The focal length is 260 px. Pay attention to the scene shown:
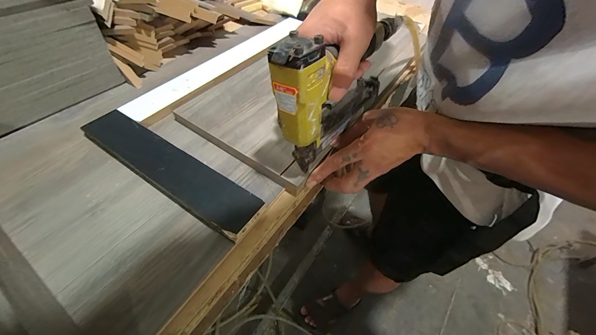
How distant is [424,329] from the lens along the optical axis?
977mm

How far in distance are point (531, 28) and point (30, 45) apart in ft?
1.78

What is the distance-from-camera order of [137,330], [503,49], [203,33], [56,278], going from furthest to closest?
[203,33] > [56,278] > [137,330] > [503,49]

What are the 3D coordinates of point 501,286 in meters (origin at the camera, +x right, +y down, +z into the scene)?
(0.852, 0.497, 1.078)

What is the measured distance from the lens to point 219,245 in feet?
0.91

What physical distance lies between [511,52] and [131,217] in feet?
1.29

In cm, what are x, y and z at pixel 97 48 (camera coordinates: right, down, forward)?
(-31.6, -18.8, 40.7)

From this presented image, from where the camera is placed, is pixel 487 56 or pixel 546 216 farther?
pixel 546 216

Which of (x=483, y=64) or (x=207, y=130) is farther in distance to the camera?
(x=207, y=130)

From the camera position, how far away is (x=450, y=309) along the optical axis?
40.36 inches

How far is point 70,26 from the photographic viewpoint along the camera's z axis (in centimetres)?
36.7

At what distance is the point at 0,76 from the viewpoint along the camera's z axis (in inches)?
13.08

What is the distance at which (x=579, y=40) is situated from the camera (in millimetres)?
159

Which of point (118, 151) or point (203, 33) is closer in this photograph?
point (118, 151)

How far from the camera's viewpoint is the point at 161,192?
1.035 ft

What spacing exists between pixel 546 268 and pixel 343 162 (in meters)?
1.38

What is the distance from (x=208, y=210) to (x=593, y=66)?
322 millimetres

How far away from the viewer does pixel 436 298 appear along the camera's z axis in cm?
105.2

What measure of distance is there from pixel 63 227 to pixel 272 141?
0.833 ft

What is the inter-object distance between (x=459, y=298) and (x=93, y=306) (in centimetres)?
124.0

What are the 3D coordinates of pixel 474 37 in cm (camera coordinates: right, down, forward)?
(14.9, -11.1, 21.9)

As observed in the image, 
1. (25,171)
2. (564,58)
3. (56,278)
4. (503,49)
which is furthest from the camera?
(25,171)

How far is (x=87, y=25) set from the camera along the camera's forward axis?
382mm
